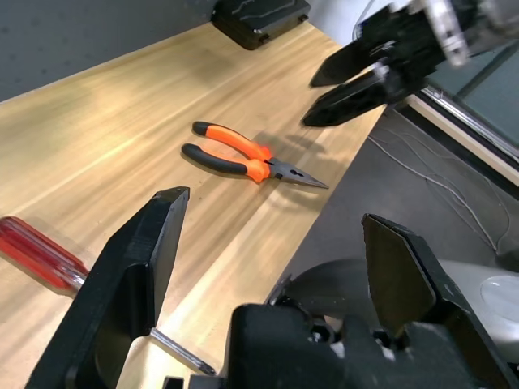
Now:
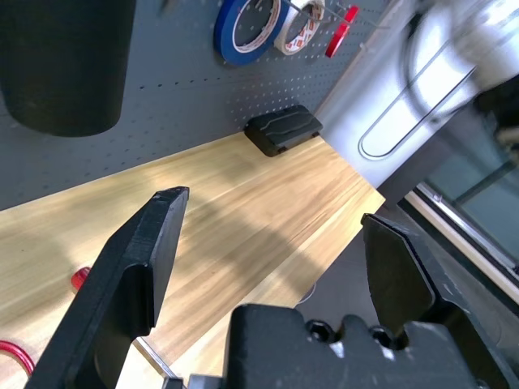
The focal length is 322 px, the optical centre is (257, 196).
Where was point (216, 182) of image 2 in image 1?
[186, 86]
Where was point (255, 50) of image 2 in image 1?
out of view
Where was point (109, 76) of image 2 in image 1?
out of view
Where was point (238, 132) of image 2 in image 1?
[205, 23]
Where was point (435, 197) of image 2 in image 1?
[435, 94]
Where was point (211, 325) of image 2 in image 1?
[208, 265]
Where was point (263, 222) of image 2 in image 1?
[257, 128]
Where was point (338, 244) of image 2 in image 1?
[353, 143]
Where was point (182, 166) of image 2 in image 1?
[134, 70]
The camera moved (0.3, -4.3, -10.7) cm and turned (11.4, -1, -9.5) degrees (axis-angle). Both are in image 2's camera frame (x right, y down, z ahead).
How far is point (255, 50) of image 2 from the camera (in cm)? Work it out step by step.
In image 1: out of view, so can't triangulate
Depth by eye: about 41.8 cm
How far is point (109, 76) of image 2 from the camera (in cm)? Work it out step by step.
In image 1: out of view, so can't triangulate
Depth by eye: about 16.7 cm
